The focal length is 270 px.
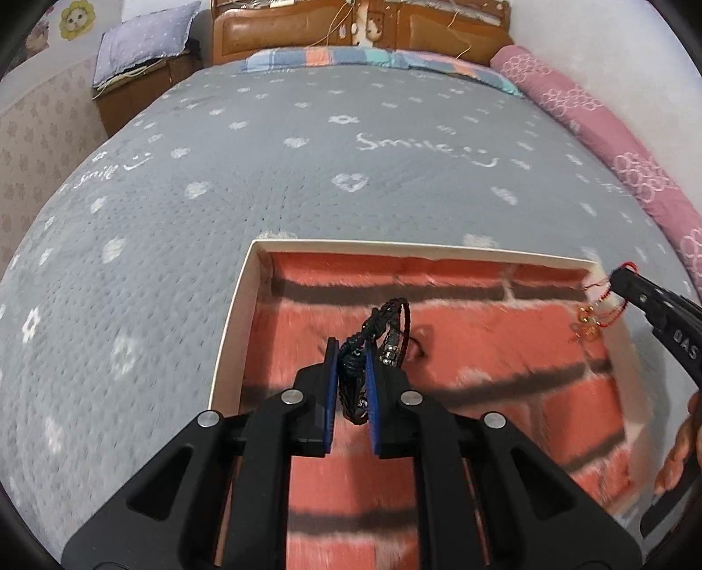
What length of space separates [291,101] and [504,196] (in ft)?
1.58

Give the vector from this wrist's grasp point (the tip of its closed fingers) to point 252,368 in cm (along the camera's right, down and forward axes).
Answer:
(-6.4, 2.3, 3.2)

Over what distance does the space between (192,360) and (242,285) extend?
0.222 feet

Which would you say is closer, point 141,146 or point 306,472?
point 306,472

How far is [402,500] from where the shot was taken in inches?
4.57

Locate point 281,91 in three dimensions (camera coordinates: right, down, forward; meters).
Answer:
(-0.179, -0.488, 0.566)

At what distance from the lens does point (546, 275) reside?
0.21 meters

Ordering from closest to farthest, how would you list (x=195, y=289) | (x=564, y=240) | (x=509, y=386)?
(x=509, y=386)
(x=195, y=289)
(x=564, y=240)

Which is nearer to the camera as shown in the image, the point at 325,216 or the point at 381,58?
the point at 325,216

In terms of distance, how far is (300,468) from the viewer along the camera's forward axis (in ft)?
0.41

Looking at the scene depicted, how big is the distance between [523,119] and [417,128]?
518 mm

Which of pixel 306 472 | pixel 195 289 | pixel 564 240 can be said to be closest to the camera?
pixel 306 472

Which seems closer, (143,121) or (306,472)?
(306,472)

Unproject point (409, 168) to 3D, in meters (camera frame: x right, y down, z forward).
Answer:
(0.075, -0.143, 0.323)

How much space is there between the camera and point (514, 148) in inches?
17.05

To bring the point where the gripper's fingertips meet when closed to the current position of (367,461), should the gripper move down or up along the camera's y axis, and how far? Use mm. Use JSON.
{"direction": "down", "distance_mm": 71}

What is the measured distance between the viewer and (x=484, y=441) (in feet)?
0.18

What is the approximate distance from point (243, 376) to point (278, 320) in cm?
4.7

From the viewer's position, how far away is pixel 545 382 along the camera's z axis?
15.8cm

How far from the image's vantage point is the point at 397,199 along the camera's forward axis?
0.28 metres

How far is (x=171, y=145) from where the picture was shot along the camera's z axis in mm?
374

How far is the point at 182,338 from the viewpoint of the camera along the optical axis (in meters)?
0.17

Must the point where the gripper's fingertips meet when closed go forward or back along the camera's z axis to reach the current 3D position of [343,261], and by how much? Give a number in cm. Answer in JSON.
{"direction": "forward", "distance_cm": 6.9}

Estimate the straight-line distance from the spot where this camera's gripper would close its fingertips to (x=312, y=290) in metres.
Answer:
0.08

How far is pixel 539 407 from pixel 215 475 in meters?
0.20

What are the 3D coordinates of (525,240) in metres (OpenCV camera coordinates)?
(0.194, -0.043, 0.255)

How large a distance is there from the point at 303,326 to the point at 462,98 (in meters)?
0.84
